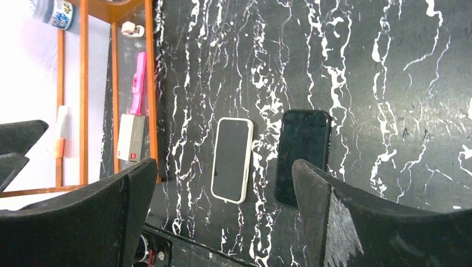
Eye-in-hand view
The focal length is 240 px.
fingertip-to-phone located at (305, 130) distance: 24.4 centimeters
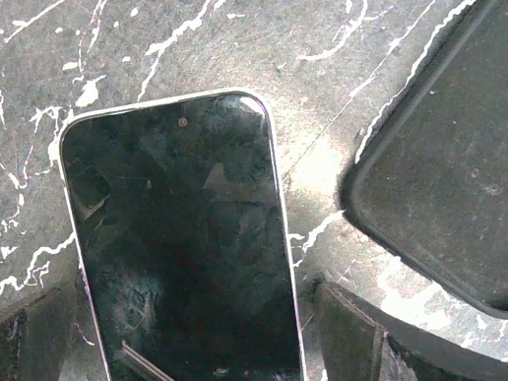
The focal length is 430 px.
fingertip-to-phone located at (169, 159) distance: 4.6 centimeters
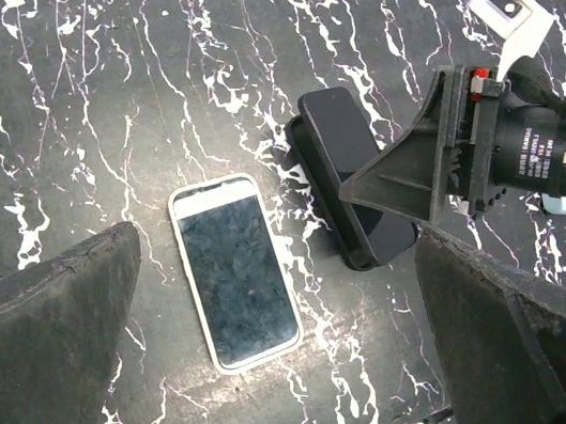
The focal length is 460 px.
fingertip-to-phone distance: 23.3 centimeters
